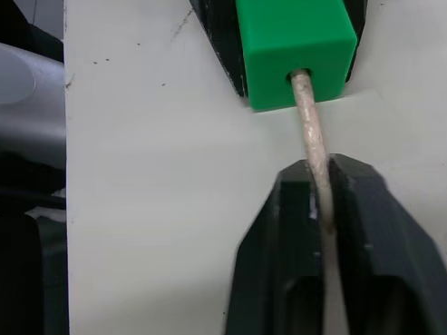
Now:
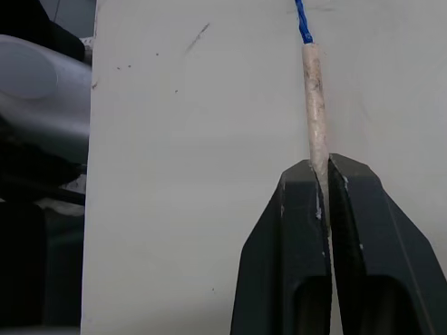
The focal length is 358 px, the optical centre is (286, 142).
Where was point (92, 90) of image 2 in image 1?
[66, 89]
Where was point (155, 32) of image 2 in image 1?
[133, 21]
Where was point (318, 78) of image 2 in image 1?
moved
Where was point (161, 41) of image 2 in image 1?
[141, 30]
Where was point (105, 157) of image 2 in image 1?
[85, 164]
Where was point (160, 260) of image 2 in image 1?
[153, 277]
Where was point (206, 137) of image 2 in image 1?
[197, 135]
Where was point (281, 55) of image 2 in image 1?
hidden
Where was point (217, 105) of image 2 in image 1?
[207, 98]
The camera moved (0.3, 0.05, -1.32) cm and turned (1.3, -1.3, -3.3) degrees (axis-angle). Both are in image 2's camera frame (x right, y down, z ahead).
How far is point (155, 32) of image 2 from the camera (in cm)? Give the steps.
In image 1: (133, 21)
Lens distortion: small
Corrected for the turn = (133, 21) rotated by (-1.3, 1.3, 3.3) degrees = (150, 23)
Parallax in y = 23 - 32 = -9 px, too small to triangulate
Depth: about 14.9 cm
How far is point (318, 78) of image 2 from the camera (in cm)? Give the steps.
In image 1: it moved, so can't triangulate
Depth: about 13.0 cm
